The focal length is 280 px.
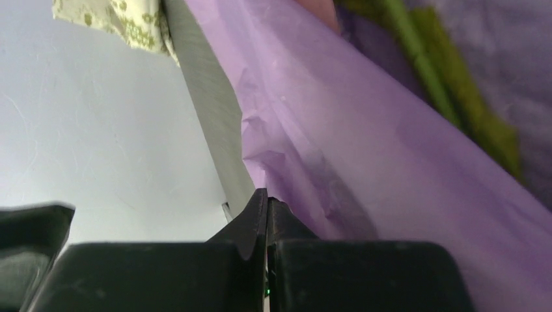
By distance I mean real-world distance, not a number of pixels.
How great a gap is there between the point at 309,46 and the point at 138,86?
1.887ft

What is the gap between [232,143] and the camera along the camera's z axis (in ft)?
1.404

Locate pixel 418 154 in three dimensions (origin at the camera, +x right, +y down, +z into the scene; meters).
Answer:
(0.049, -0.002, 0.094)

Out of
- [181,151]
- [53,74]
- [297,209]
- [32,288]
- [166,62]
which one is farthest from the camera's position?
[181,151]

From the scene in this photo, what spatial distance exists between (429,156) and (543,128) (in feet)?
0.101

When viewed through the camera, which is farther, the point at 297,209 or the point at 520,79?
the point at 297,209

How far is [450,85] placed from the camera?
0.334 feet

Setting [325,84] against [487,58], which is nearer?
[487,58]

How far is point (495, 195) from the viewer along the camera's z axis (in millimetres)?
85

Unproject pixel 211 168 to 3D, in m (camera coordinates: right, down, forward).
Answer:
(-0.164, 0.025, 0.760)

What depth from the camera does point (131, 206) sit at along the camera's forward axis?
68.8cm

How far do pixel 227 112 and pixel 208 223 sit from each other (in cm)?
53.0

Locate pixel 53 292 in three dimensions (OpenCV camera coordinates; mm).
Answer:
(-24, 15, 31)

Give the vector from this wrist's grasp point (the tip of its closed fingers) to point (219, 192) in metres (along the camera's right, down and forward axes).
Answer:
(-0.149, 0.076, 0.652)

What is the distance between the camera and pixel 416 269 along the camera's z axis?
1.25 inches

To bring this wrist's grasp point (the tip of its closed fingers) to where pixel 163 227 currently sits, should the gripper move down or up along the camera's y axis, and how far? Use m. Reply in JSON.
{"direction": "down", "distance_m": 0.164}

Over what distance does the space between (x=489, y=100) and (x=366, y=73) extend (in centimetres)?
4.1

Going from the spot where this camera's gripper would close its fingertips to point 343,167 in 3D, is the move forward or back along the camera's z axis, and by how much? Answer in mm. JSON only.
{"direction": "back", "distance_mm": 38}

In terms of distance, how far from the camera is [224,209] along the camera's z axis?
825 mm

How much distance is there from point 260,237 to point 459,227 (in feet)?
0.203

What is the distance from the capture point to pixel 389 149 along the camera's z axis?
9.9 cm

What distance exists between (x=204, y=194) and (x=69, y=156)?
1.059 ft

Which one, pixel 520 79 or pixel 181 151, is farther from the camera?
pixel 181 151

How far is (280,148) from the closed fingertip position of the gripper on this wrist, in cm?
2.5

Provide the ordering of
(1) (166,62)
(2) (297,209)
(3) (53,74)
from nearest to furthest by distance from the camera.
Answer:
(2) (297,209) → (3) (53,74) → (1) (166,62)

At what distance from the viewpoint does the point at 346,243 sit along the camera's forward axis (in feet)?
0.110

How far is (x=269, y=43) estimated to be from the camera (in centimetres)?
12.7
